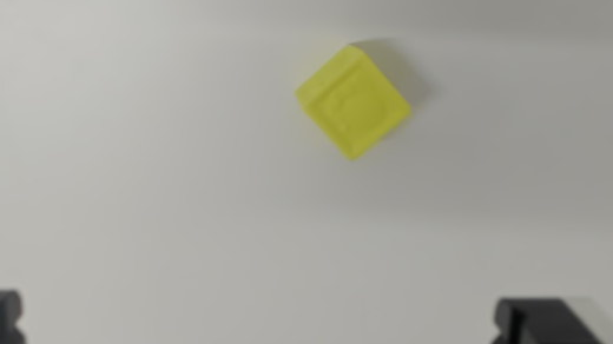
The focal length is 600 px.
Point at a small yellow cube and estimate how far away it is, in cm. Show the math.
Location: (350, 99)
Edge pixels: (322, 67), (382, 136)
Span in pixels = sqrt((382 - 322)^2 + (136 - 67)^2) = 91 px
Real span ≈ 6.3 cm
Distance from the camera = focal length * real span / span in pixels = 600 * 6.3 / 91 = 41.5 cm
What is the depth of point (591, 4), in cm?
42.8
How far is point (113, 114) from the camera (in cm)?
45.0
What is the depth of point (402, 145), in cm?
45.5
